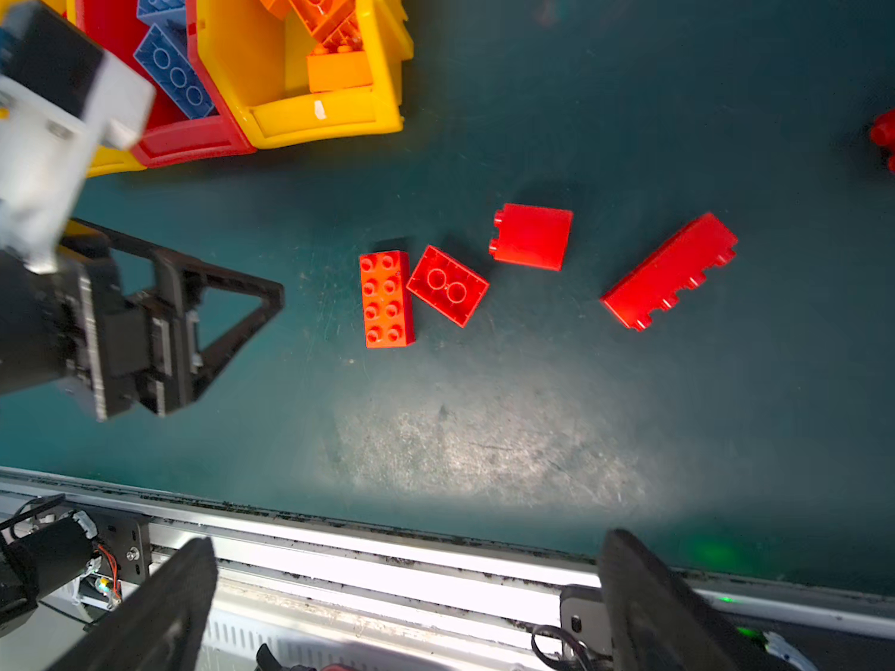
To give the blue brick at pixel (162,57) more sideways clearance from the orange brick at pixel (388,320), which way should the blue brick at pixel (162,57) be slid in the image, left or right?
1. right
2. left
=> 2
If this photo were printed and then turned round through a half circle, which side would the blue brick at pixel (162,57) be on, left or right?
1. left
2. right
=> 2
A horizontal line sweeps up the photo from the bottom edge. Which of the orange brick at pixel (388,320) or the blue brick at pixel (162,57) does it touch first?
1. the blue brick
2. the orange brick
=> 2
